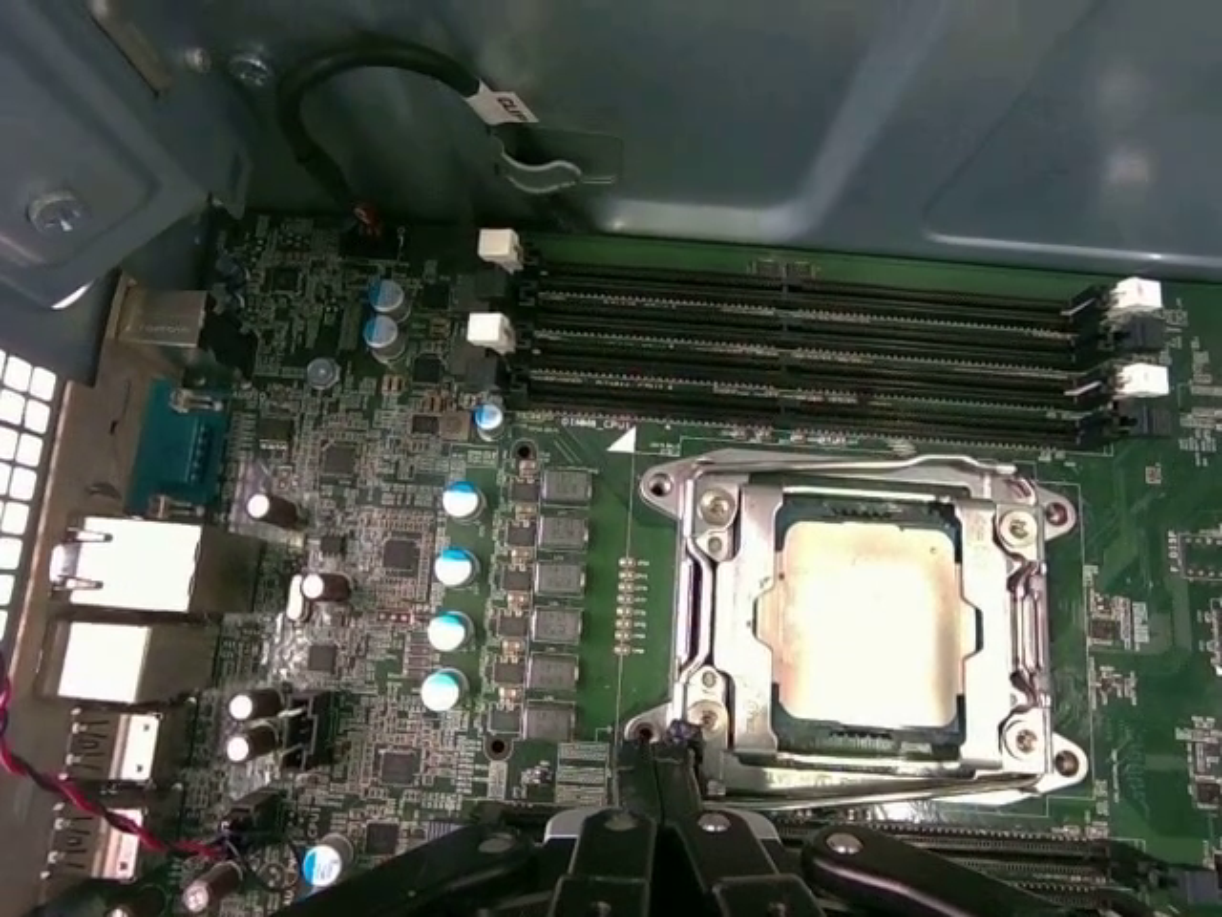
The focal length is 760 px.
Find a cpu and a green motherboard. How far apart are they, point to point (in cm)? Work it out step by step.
Cpu: at (854, 623), depth ≈ 16.6 cm
Green motherboard: at (575, 572), depth ≈ 16.8 cm
Gap in the image plane ≈ 6.2 cm
Depth gap = 16.8 - 16.6 = 0.2 cm
Distance = √(gap in the image plane² + depth gap²) = √(6.2² + 0.2²) = 6.2 cm
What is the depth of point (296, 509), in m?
0.175
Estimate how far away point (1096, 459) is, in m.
0.183
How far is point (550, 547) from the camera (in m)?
0.171
